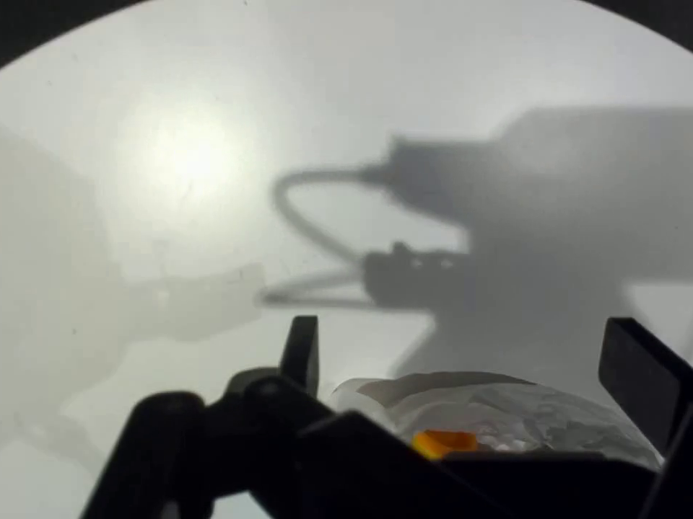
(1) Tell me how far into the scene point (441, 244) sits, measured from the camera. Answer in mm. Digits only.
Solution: 397
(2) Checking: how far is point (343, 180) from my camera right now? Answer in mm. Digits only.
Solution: 386
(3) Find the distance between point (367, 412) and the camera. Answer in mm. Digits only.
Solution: 413
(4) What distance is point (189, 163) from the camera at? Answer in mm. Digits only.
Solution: 378
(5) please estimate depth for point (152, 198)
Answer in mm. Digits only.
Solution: 381
